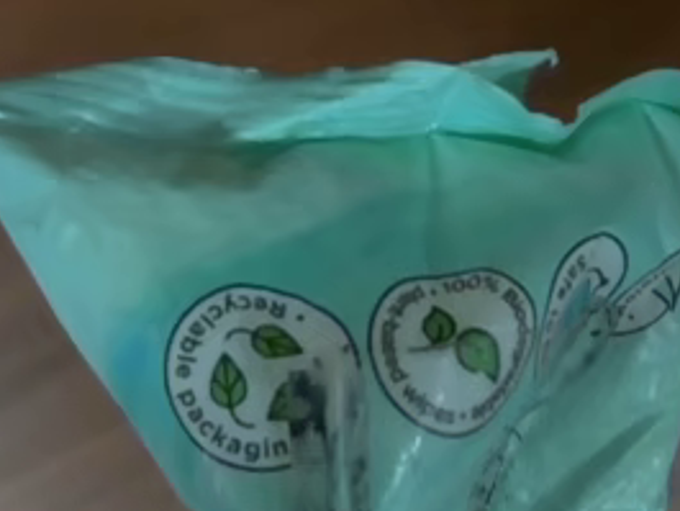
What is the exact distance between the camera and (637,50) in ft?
0.566

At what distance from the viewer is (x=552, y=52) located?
17.1 cm

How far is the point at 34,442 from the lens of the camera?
0.554ft

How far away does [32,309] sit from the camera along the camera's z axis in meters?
0.166

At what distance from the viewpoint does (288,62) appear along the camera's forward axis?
6.53 inches

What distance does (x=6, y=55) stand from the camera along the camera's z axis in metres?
0.161

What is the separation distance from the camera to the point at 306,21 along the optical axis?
0.166 meters

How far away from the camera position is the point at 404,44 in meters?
0.168

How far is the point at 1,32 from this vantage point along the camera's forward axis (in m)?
0.161
